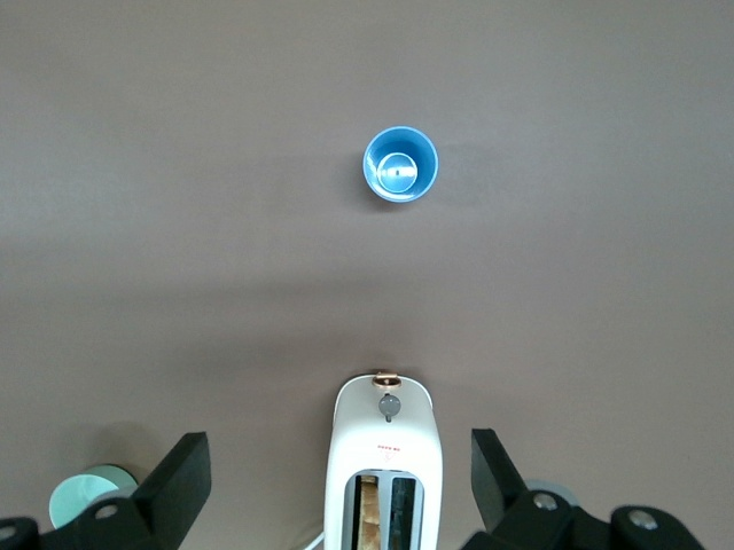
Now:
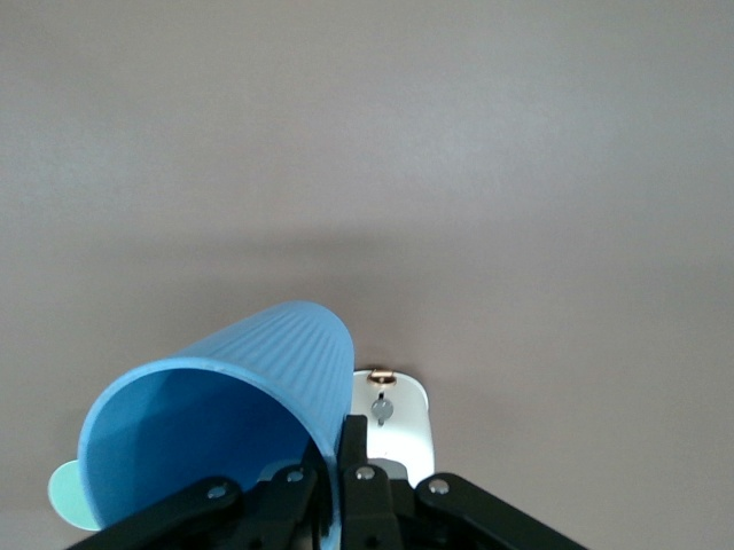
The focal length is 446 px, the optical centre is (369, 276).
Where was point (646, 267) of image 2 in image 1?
[636, 266]
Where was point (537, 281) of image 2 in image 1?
[533, 282]
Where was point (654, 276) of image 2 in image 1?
[644, 274]
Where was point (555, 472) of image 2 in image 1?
[560, 473]
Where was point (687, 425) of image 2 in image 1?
[686, 421]
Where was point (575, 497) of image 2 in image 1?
[581, 499]
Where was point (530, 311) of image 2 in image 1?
[528, 311]
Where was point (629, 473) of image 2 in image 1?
[632, 472]
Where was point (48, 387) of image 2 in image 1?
[53, 402]
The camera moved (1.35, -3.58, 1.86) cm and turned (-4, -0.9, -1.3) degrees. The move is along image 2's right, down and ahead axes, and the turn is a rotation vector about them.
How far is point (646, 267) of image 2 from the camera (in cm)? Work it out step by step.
Same point in image 1: (636, 266)
Lens distortion: small
With the camera's turn undone = (636, 266) rotated by (4, 0.9, 1.3) degrees = (647, 241)
Shift in y = 241 - 267 = -26 px
Pixels from centre = 241 - 276 = -35 px
Depth = (focal length * move down - pixels from centre * move ahead) / shift = (446 * (-3.58) - (-35) * 1.86) / (-26) = (-1596.68 - (-65.1)) / (-26) = -1531.58 / (-26) = 58.9 cm
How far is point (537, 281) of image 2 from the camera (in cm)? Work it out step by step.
Same point in image 1: (533, 282)
Lens distortion: small
With the camera's turn undone = (533, 282) rotated by (4, 0.9, 1.3) degrees = (541, 255)
Shift in y = 255 - 281 = -26 px
Pixels from centre = 255 - 276 = -21 px
Depth = (focal length * move down - pixels from centre * move ahead) / shift = (446 * (-3.58) - (-21) * 1.86) / (-26) = (-1596.68 - (-39.06)) / (-26) = -1557.62 / (-26) = 59.9 cm
